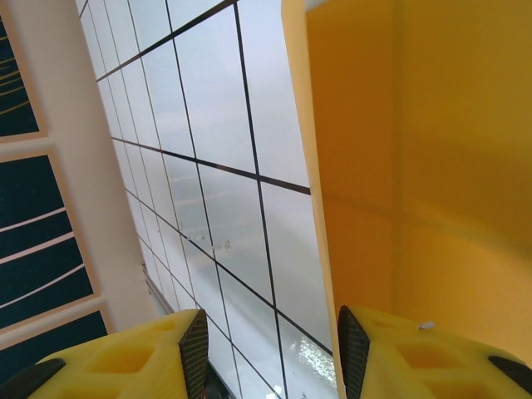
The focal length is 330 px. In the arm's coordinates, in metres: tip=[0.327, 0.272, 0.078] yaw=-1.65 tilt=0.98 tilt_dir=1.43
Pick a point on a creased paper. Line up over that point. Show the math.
Creased paper: at (432, 150)
Going straight down, the gripper lands at: (413, 251)
Offset right in the image: about 0.001 m
Offset up in the image: about 0.040 m
Image right, in the arm's axes = (cos(yaw), sin(yaw)) = (cos(-1.65), sin(-1.65)) = (-0.079, -0.997)
Image up, in the arm's axes = (-sin(yaw), cos(yaw)) = (0.997, -0.079)
Move = offset right * image right + offset up * image up = 0.001 * (-0.079, -0.997) + 0.040 * (0.997, -0.079) = (0.040, -0.004) m
Goal = tip + move = (0.327, 0.272) + (0.040, -0.004) = (0.367, 0.268) m
Length of the move = sqrt(0.040^2 + (-0.004)^2) = 0.040 m
Lined up to begin with (within 0.02 m)? 0.040 >= 0.02, so no
